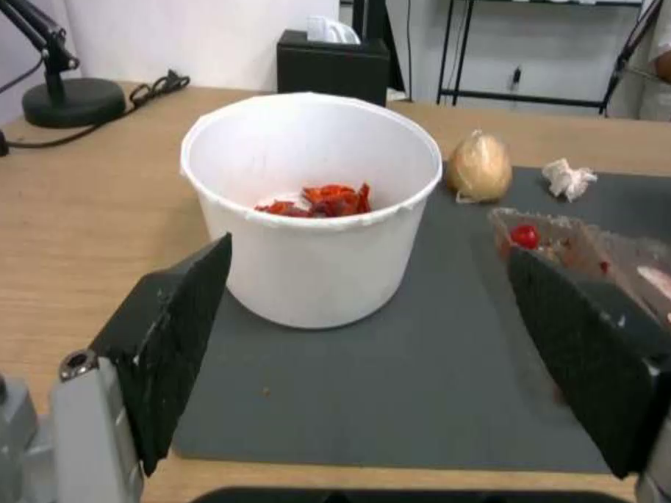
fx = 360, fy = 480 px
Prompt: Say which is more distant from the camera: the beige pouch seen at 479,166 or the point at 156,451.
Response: The beige pouch seen at 479,166.

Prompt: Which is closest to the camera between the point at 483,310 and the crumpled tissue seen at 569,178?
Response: The point at 483,310.

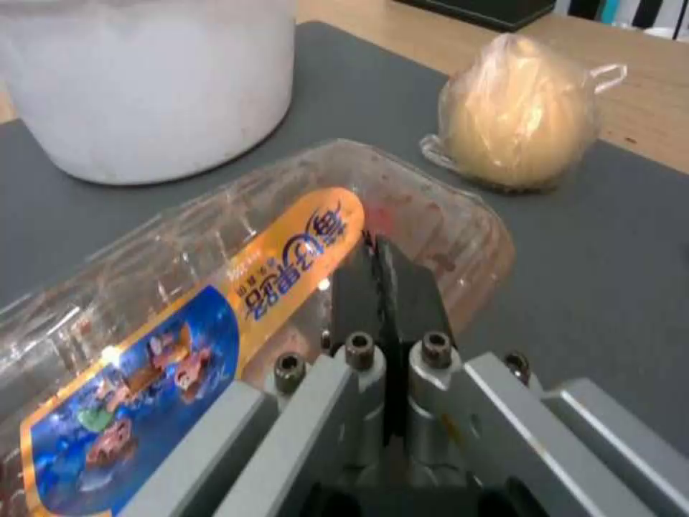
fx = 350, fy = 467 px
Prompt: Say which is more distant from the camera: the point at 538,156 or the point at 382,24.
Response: The point at 382,24.

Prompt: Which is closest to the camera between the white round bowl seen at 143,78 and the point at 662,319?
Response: The point at 662,319.

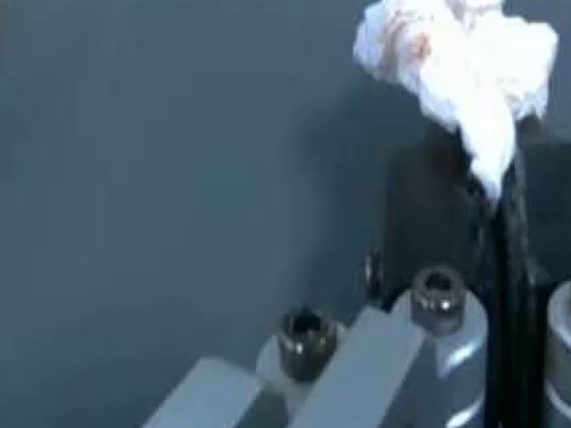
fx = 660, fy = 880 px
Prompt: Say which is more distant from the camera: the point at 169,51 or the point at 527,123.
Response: The point at 169,51.

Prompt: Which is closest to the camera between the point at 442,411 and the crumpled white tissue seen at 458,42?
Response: The point at 442,411.

